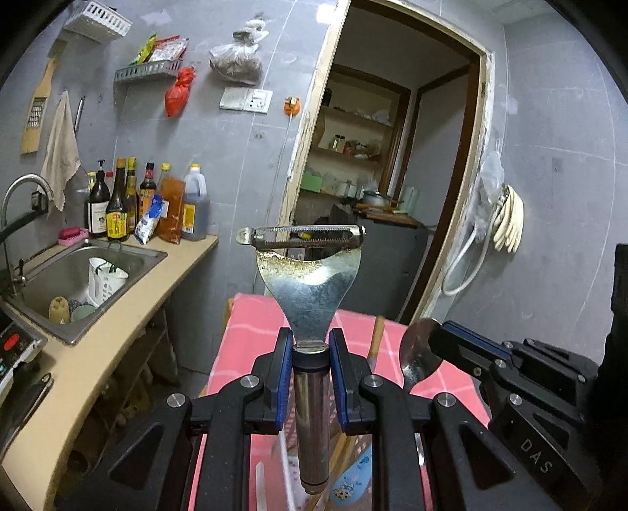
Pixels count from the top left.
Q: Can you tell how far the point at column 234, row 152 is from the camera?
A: About 71.2 centimeters.
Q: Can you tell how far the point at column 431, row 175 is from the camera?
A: About 136.2 centimeters.
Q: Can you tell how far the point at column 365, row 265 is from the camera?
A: About 130.9 centimeters.
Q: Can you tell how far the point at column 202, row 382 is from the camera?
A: About 104.7 centimeters.
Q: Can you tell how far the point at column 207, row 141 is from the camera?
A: About 68.2 centimeters.
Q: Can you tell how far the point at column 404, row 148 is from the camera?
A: About 174.8 centimeters.
